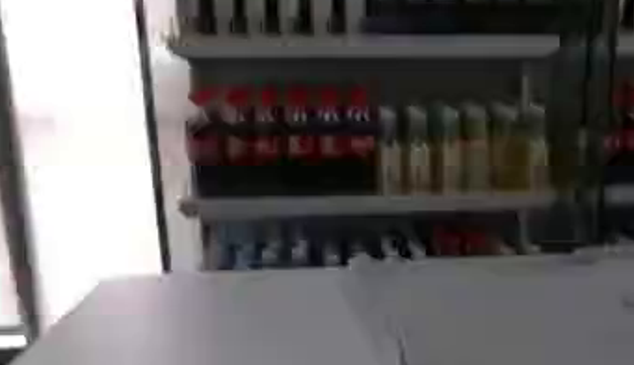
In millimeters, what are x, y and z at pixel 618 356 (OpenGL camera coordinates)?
(241, -139, -454)

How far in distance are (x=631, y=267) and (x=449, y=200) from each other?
30.32 inches

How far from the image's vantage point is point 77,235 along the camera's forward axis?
7.022 feet

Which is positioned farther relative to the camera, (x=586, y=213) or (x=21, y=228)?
(x=21, y=228)

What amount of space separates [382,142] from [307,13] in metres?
0.334

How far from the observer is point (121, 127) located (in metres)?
2.090

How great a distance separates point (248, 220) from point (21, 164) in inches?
33.87

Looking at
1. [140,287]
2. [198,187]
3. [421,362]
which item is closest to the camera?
[421,362]

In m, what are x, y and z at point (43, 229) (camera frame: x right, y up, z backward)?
(-0.888, -0.164, -2.140)

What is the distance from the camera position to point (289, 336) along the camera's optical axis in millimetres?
537

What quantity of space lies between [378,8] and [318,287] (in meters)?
0.956

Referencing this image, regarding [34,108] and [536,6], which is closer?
[536,6]

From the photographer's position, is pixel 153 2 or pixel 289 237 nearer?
pixel 153 2

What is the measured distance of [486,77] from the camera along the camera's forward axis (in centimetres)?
177.9

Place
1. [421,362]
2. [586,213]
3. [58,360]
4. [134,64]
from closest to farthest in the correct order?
[421,362] → [58,360] → [586,213] → [134,64]

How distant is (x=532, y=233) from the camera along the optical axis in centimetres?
156.2

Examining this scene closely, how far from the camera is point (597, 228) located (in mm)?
1341

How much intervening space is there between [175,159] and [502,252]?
2.688 feet

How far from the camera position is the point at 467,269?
2.266ft

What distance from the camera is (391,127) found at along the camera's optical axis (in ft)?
4.771

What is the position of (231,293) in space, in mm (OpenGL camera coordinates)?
(-87, -116, -648)

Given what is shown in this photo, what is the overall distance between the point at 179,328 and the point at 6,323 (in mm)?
1931

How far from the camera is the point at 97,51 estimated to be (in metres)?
2.060
